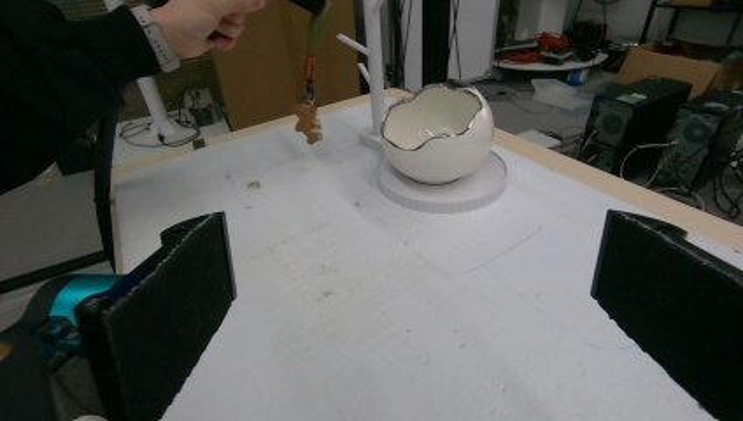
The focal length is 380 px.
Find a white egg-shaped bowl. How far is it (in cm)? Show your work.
Location: (437, 123)
Edge pixels: (381, 134), (493, 134)
Size in pixels = 493 - 381 = 112 px
Actual size ≈ 13.2 cm
Distance = focal length * actual size / size in pixels = 380 * 13.2 / 112 = 44.8 cm
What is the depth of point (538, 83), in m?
2.744
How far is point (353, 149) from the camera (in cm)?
58.9
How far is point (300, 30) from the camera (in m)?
1.639
